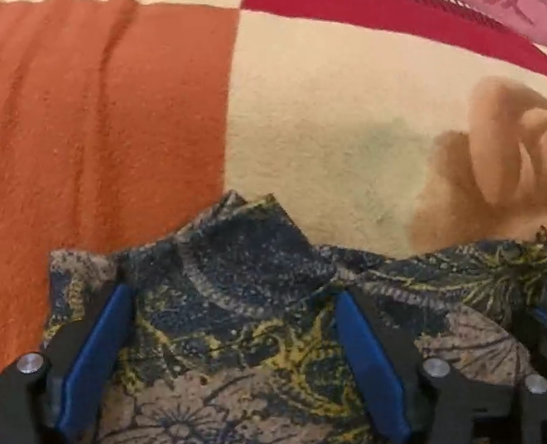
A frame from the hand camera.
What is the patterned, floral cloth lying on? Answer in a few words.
An orange and cream fabric
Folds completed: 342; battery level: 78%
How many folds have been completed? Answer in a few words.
342 folds
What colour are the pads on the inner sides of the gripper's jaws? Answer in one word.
Blue
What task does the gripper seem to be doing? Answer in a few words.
Handling a piece of cloth
Please report the distance between the lens and point x=302, y=437. No need to be exact.
4 inches.
From this vantage point, how far off is the spot near x=242, y=345? No need to be exact.
4 inches.
For this image, is point x=247, y=377 less than 8 inches away from the camera? Return a boolean.
True
Can you tell how far point x=126, y=42 is from the camera? No need to be exact.
5 inches.
